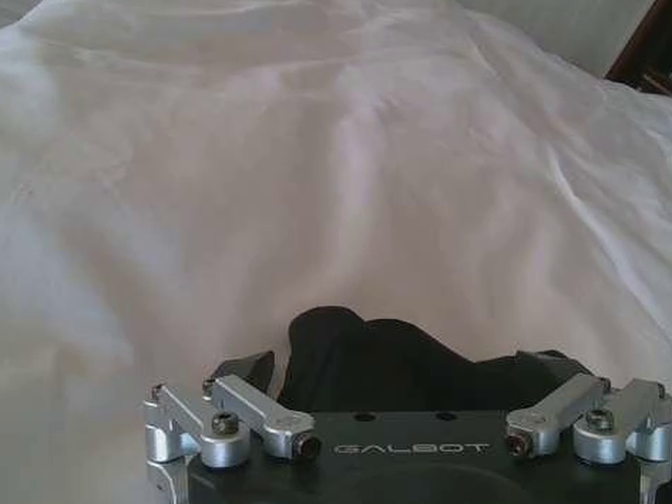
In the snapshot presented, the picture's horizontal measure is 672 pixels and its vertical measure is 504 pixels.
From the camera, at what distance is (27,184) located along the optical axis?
0.22m

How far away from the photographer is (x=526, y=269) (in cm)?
35.3

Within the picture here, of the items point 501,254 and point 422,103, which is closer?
point 501,254

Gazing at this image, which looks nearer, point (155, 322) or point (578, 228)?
point (155, 322)

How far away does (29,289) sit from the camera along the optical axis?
0.19 metres

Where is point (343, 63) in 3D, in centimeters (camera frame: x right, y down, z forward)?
(0.8, -18.4, 54.1)

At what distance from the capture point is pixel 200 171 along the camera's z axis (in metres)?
0.28

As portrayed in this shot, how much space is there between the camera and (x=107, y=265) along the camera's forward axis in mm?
211

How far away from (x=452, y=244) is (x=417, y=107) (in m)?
0.21

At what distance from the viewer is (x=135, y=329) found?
0.20 meters

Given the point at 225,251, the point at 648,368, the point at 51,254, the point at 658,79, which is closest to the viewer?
the point at 51,254

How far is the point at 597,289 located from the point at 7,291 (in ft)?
1.08

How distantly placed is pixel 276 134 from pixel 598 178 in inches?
14.92

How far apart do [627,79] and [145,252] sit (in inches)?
138.26

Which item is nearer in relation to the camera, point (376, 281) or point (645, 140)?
point (376, 281)

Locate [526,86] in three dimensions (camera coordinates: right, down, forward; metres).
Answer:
(0.278, -0.243, 0.801)

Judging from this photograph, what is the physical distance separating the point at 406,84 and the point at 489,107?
9.3 cm

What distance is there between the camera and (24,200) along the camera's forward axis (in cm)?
21.5

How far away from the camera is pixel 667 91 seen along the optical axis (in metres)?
1.99

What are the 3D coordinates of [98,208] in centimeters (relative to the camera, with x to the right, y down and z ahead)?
(-9.4, -1.8, 22.8)

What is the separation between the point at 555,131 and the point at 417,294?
1.470ft

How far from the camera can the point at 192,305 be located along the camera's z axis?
22.0 cm

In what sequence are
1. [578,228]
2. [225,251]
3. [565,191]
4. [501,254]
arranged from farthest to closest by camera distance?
[565,191] > [578,228] > [501,254] > [225,251]
